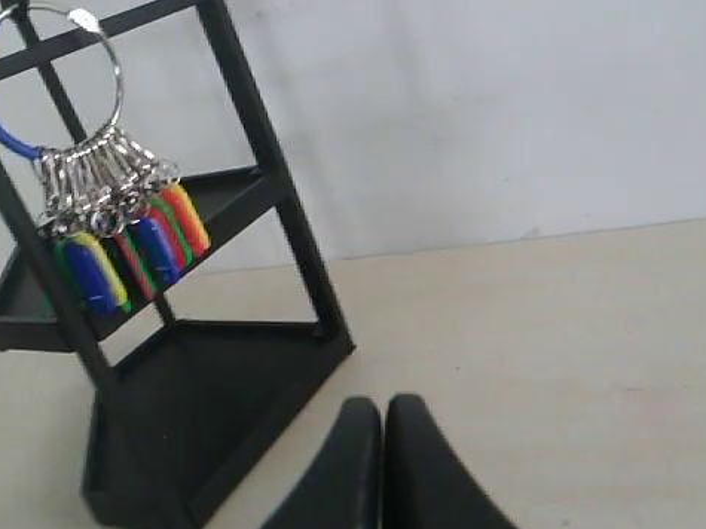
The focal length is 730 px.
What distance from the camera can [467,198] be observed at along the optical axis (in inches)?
29.00

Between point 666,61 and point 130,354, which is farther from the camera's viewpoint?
point 130,354

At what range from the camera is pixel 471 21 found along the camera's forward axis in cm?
64.6

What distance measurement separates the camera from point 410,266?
76.8 cm

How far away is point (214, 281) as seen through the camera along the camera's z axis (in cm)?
92.4

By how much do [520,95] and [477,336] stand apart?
22.6cm

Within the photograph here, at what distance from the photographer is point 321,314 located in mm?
641

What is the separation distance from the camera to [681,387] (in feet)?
1.55

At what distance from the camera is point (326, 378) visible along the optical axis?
62.4 centimetres

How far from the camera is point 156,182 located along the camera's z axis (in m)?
0.47

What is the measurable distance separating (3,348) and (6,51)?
0.56 m

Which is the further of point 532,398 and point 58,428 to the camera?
point 58,428

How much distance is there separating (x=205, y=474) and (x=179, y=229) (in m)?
0.19

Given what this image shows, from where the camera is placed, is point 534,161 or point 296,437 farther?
point 534,161

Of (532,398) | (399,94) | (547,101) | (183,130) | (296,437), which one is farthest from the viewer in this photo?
(183,130)

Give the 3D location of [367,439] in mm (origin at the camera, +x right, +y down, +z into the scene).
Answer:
(2, 23, 99)

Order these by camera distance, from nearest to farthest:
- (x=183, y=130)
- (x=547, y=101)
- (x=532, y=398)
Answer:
(x=532, y=398) < (x=547, y=101) < (x=183, y=130)

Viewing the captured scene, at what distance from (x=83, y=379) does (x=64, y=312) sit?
0.39m

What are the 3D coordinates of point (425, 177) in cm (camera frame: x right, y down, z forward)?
(7.5, -8.9, 74.5)

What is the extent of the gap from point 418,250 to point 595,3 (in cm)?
30.9

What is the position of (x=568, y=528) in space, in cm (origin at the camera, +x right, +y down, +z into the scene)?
(12.0, 14.6, 40.6)

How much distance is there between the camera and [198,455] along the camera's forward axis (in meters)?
0.57
